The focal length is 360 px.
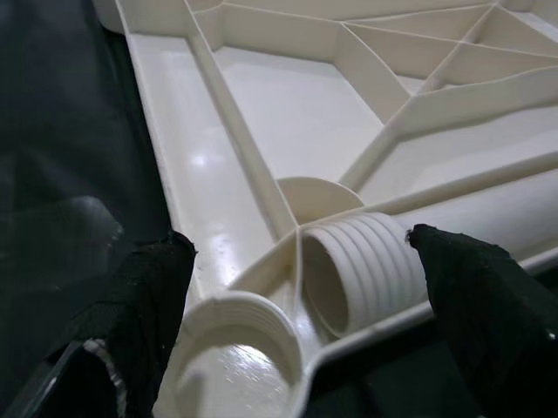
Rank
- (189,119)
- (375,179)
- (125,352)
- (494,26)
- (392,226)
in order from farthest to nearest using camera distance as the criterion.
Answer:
1. (494,26)
2. (189,119)
3. (375,179)
4. (392,226)
5. (125,352)

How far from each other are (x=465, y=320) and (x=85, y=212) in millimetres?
225

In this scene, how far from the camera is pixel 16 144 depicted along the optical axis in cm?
26.3

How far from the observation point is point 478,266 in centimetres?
7.3

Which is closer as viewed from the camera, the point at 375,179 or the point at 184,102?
the point at 375,179

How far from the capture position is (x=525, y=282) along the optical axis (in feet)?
0.217

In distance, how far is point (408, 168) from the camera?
0.228 meters

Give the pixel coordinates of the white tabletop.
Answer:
(288,139)

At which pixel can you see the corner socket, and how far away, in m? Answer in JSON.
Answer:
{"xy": [235, 335], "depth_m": 0.141}

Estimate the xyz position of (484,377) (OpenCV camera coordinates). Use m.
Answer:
(0.041, 0.035, 0.070)

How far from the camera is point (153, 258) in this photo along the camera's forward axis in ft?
0.261

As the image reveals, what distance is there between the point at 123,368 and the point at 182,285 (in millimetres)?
33

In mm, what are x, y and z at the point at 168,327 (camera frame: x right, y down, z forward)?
(-25, 29, 82)

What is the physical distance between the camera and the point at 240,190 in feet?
0.725

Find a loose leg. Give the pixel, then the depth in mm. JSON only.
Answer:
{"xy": [374, 271], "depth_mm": 129}

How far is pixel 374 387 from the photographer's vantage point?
0.156 metres

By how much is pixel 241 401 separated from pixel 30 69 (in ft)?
1.085

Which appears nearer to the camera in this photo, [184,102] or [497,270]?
[497,270]

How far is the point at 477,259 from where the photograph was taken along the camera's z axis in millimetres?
74

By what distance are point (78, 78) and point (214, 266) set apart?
0.227m
